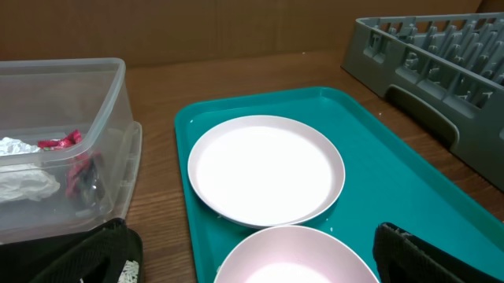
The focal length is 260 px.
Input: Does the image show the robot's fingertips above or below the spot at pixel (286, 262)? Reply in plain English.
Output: In the image, the robot's fingertips are above the spot at pixel (286, 262).
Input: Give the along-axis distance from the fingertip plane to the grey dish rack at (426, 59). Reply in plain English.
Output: Along where the gripper points, the separation between its tips and the grey dish rack is 34.4 cm.
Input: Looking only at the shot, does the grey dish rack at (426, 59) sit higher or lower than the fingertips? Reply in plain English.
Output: In the shot, the grey dish rack at (426, 59) appears higher than the fingertips.
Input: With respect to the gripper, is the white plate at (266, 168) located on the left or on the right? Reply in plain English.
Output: The side of the gripper that the white plate at (266, 168) is on is the right.
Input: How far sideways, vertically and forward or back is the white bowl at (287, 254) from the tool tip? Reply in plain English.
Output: Relative to the gripper's fingertips, the white bowl at (287, 254) is positioned 3.0 cm right, 10.7 cm down and 8.0 cm forward.
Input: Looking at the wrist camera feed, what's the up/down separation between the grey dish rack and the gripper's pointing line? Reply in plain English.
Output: In end-effector coordinates, the vertical delta from the gripper's pointing axis to the grey dish rack is 1.4 cm up.
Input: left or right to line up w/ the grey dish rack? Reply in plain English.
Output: From the hand's current position, the grey dish rack is to the right.
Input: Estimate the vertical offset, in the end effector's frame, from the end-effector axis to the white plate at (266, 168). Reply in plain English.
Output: The gripper's vertical error to the white plate at (266, 168), expressed in its own frame, is 9.9 cm down.
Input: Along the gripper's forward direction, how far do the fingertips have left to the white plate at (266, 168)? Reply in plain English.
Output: The gripper's remaining advance to be level with the white plate at (266, 168) is 20.3 cm.
